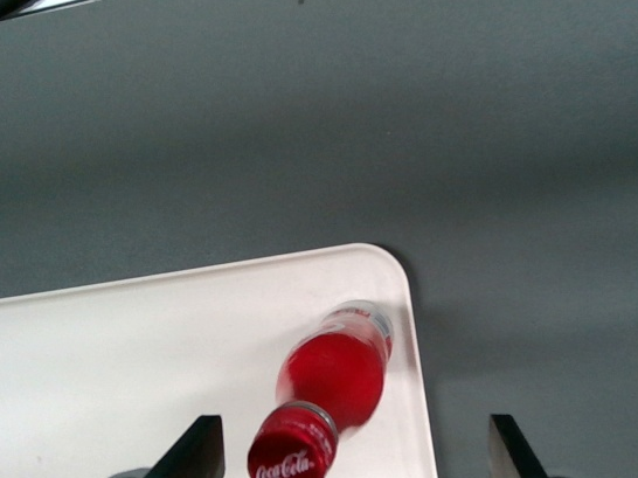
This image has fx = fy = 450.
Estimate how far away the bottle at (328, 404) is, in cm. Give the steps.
True span ~ 4.4 cm
Edge pixels: (279, 372), (360, 426)
Apparent span = sqrt((360 - 279)**2 + (426 - 372)**2) = 97 px
Depth = focal length * true span / apparent span = 450 * 4.4 / 97 = 20.4 cm
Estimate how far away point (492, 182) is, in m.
0.314
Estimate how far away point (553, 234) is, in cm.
31.5
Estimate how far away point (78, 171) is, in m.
0.326
